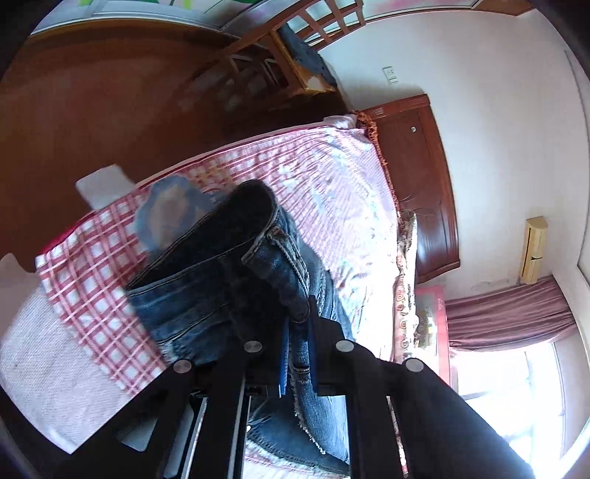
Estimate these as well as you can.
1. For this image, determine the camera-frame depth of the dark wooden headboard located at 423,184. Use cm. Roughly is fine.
167 centimeters
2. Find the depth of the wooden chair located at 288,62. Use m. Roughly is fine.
0.63 meters
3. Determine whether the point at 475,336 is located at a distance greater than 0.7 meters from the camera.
yes
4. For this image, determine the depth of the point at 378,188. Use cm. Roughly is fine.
118 centimeters
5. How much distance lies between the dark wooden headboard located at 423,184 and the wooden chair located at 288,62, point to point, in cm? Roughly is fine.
155 centimeters
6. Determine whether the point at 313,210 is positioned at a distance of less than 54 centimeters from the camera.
yes
